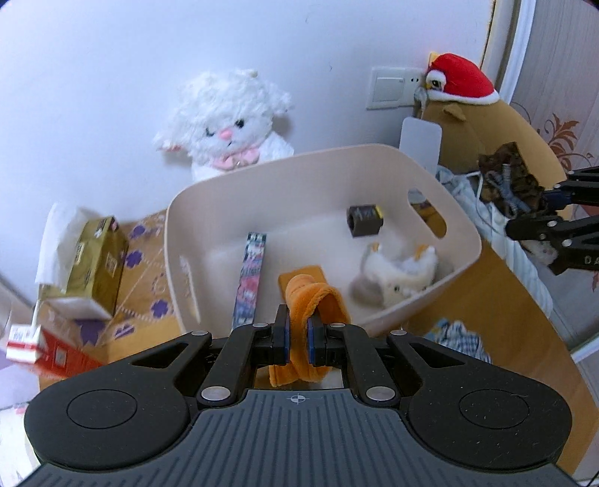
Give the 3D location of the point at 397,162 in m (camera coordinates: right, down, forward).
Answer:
(0.133, -0.109, 0.341)

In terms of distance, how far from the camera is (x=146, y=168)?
1.211 ft

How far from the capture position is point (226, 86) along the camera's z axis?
256mm

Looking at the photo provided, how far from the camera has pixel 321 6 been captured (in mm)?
296

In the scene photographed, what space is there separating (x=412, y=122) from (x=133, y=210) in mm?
475

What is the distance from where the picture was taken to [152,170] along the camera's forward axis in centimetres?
37.6

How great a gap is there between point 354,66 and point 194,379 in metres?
0.49

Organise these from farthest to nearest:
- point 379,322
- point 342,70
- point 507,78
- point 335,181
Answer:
point 507,78
point 342,70
point 335,181
point 379,322

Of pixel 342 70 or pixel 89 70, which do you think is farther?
pixel 342 70

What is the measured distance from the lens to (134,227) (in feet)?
1.35

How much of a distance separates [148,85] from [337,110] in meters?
0.32

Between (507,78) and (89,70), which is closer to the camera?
(89,70)

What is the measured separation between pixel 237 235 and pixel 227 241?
0.051 ft

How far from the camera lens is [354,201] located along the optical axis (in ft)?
1.31

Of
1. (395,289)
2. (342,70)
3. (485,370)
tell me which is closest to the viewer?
(485,370)

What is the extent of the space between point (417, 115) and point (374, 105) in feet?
0.43

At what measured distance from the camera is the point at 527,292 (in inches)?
13.04

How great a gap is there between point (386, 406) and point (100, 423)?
6.6cm

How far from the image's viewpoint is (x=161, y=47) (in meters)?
0.25

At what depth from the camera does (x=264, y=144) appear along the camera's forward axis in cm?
32.5

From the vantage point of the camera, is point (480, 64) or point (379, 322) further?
point (480, 64)

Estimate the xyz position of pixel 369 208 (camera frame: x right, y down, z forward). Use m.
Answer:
(0.103, -0.052, 0.385)

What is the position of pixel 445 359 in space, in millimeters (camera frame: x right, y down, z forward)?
(47, 36, 74)
